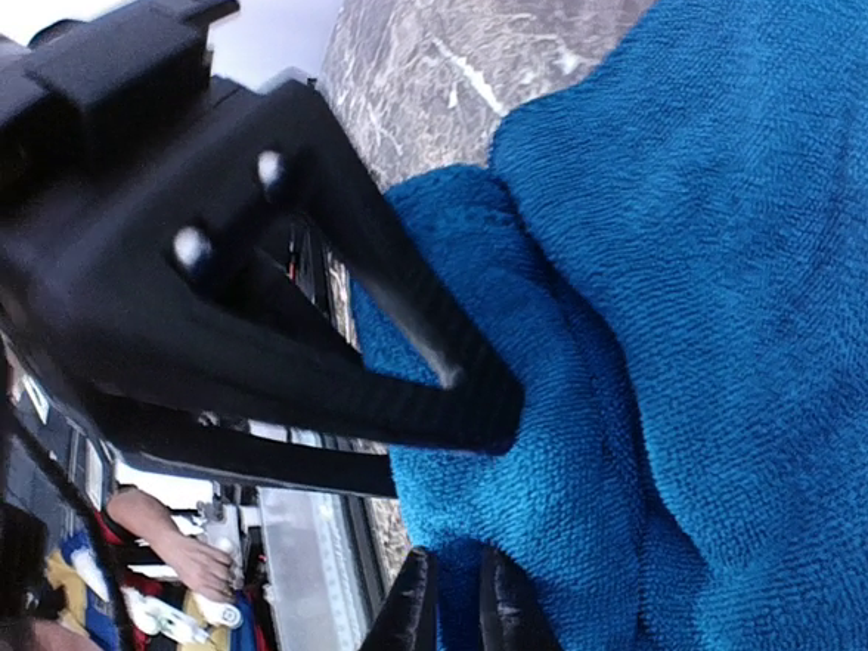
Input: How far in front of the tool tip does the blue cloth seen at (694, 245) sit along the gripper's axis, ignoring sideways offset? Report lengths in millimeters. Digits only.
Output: 14
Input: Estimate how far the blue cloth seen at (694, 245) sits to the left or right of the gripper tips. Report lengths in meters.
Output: right 0.039
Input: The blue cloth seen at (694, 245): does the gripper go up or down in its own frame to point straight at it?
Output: up
